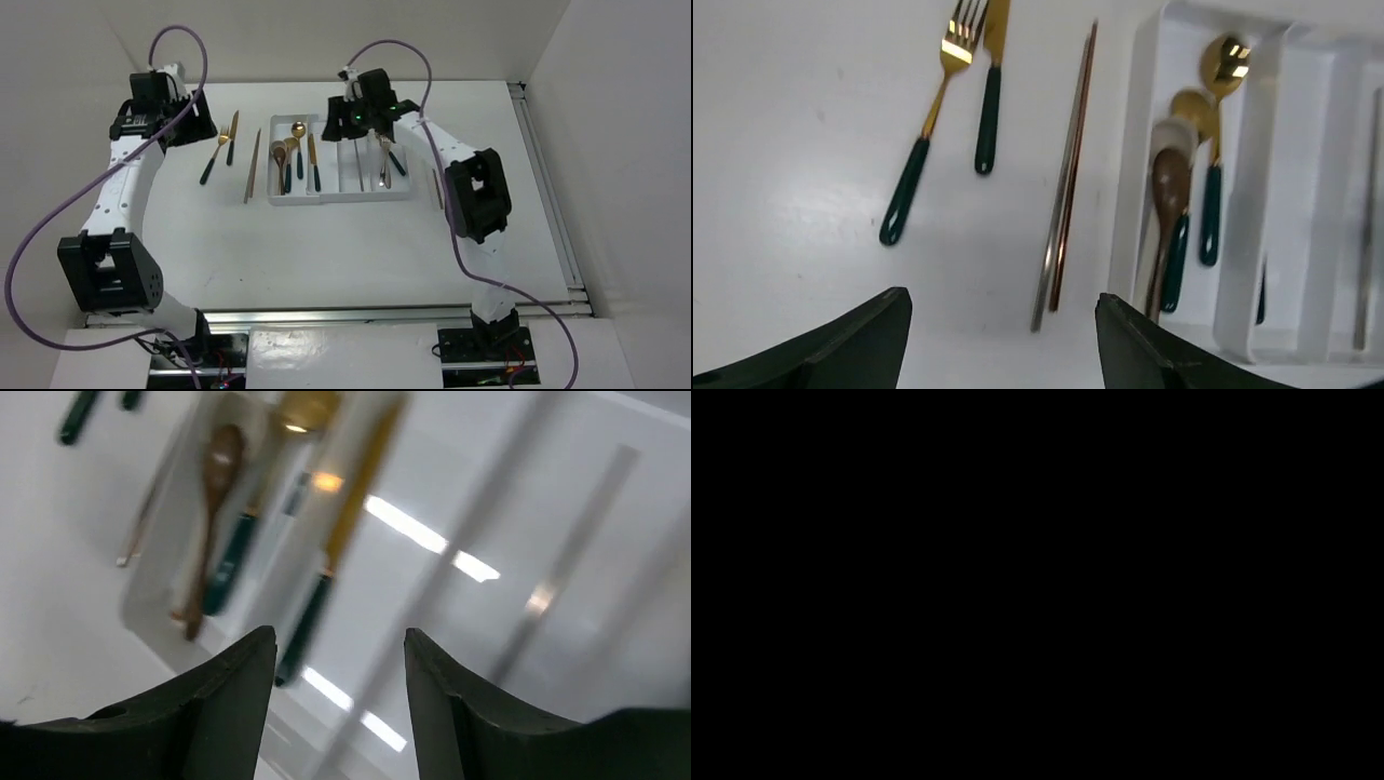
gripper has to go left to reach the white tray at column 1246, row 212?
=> No
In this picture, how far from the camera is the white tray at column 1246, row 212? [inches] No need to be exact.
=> 14 inches
